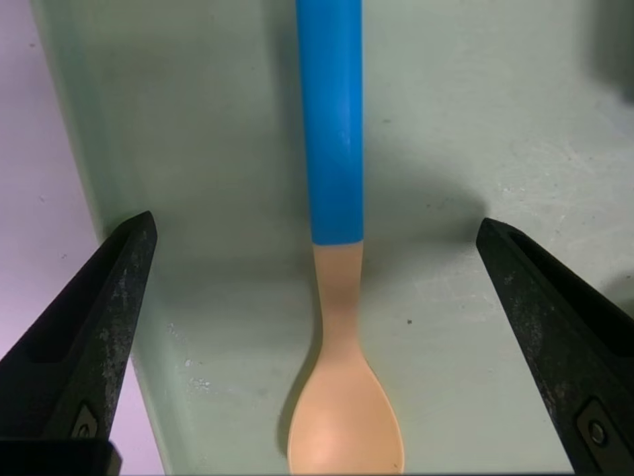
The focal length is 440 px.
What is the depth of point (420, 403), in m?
0.15
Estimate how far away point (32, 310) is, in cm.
14.4
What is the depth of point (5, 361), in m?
0.07
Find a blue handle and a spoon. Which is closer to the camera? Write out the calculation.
Blue handle: pixel (338, 133), depth ≈ 10.3 cm
Spoon: pixel (344, 429), depth ≈ 15.1 cm
Depths: 10.3 < 15.1
Answer: blue handle
